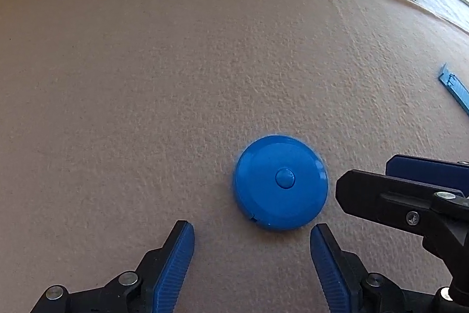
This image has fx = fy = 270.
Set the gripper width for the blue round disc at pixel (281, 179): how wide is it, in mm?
49 millimetres
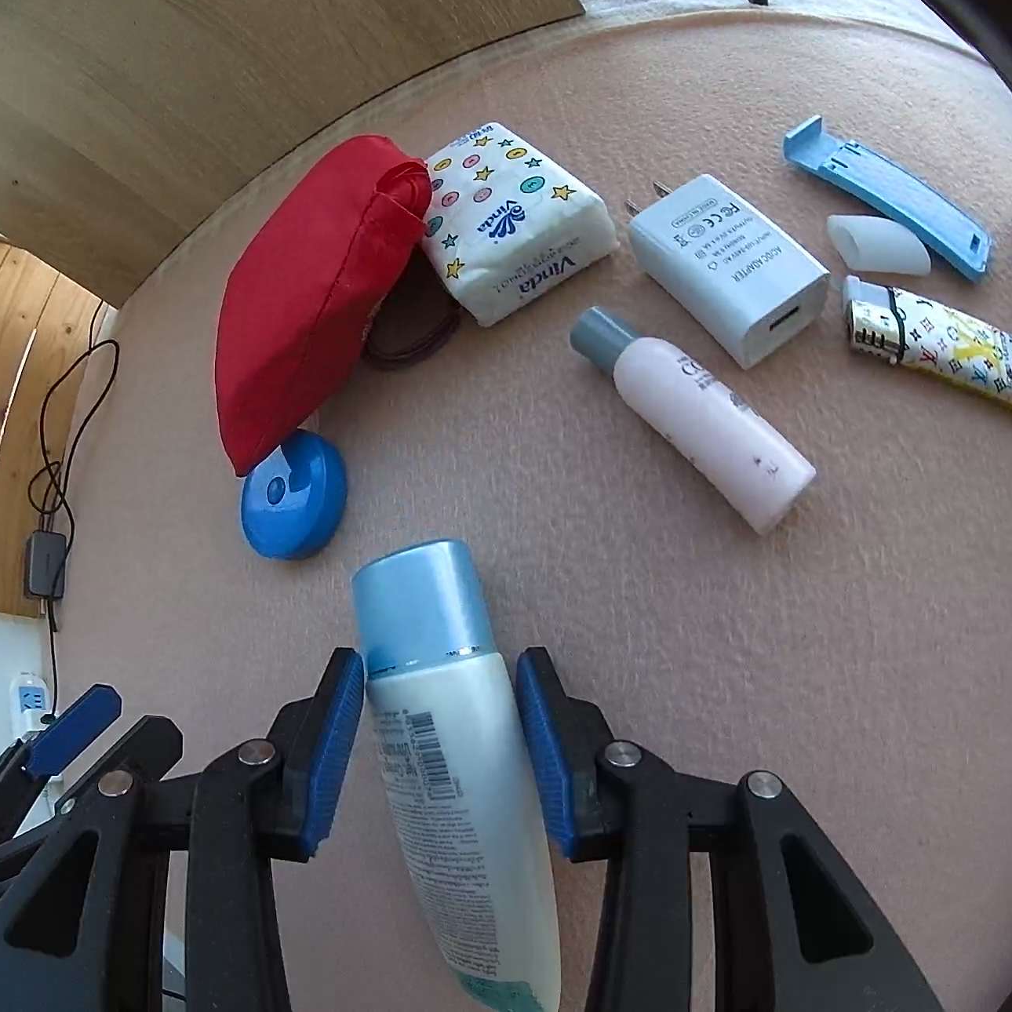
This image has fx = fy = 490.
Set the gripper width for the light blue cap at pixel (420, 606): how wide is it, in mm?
33 millimetres
